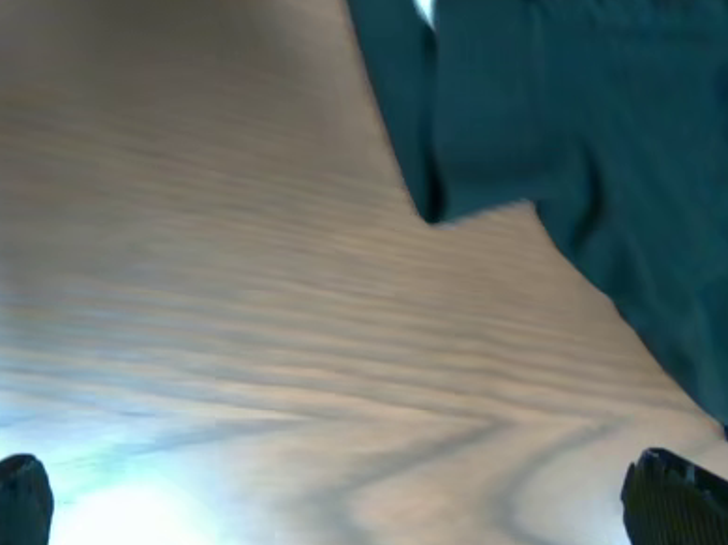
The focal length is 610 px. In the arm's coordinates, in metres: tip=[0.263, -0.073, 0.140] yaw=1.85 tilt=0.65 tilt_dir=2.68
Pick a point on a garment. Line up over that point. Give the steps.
Garment: pixel (665, 81)
Where the gripper would land: (153, 357)
Offset right in the picture ≈ 0.284 m
Offset up in the picture ≈ 0.144 m
Picture right, in the arm's axes = (cos(yaw), sin(yaw)) = (cos(1.85), sin(1.85)) = (-0.276, 0.961)
Picture up, in the arm's axes = (-sin(yaw), cos(yaw)) = (-0.961, -0.276)
Move = offset right × picture right + offset up × picture up = 0.284 × (-0.276, 0.961) + 0.144 × (-0.961, -0.276) = (-0.217, 0.233) m
New position = tip + move = (0.263, -0.073) + (-0.217, 0.233) = (0.046, 0.160) m
Distance to move = √((-0.217)² + 0.233²) = 0.318 m
Lined up to begin with (within 0.02 m)? 0.318 ≥ 0.02, so no
